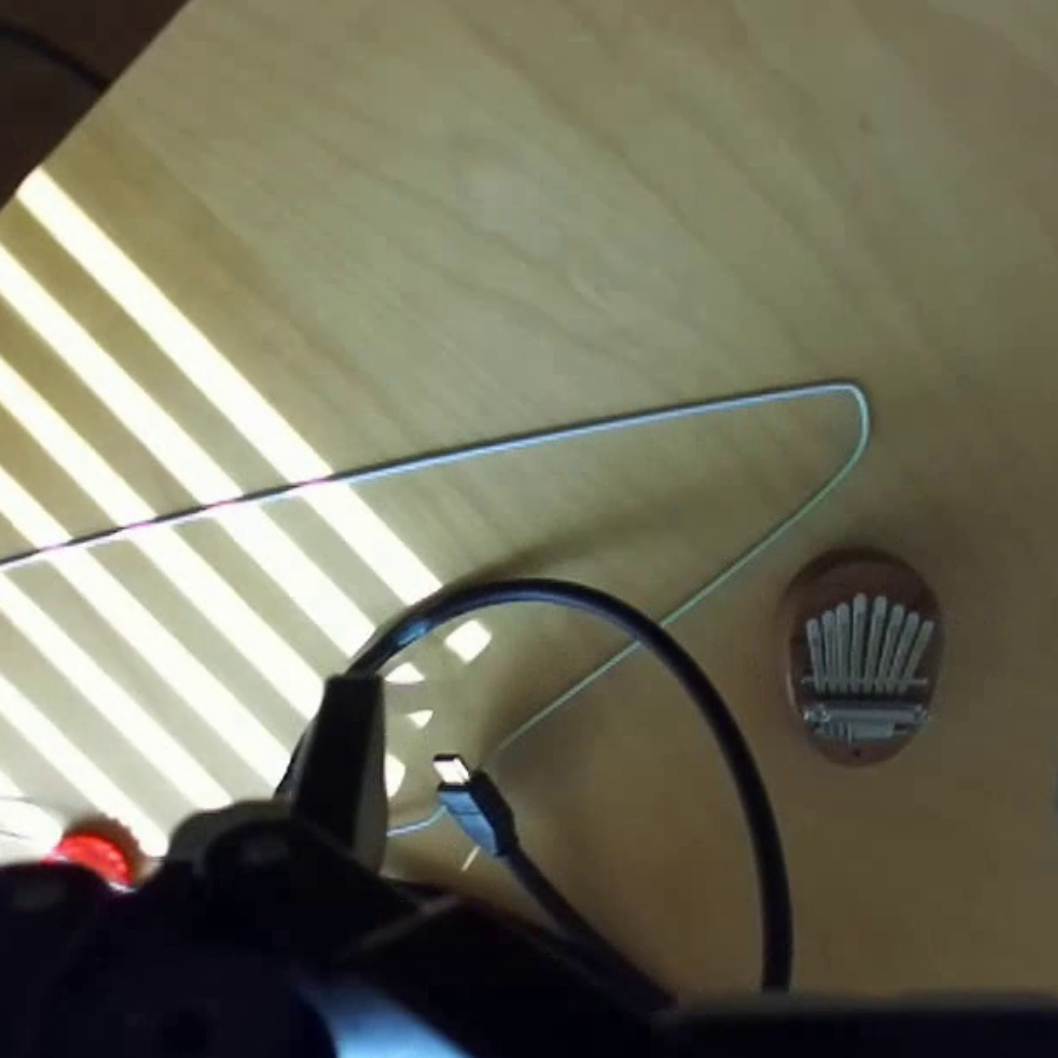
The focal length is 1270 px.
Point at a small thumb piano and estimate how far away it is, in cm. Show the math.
Position in the image: (861, 659)
Edges: (859, 549), (870, 764)
Span in pixels = √((870 − 859)² + (764 − 549)²) = 215 px
Real span ≈ 7.1 cm
Distance from the camera = focal length × real span ÷ span in pixels = 1270 × 7.1 ÷ 215 = 41.9 cm
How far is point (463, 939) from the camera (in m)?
0.095
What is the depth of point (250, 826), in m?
0.116
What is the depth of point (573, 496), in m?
0.418
